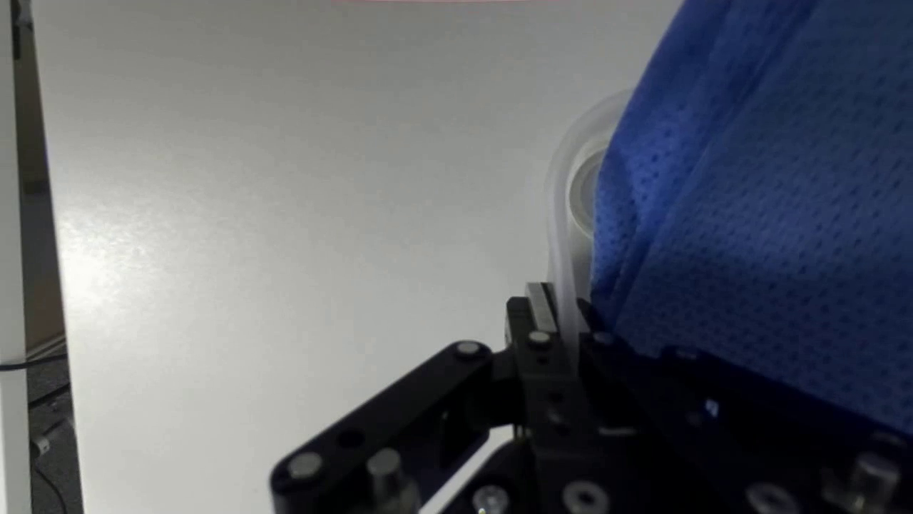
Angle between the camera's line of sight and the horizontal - 72 deg
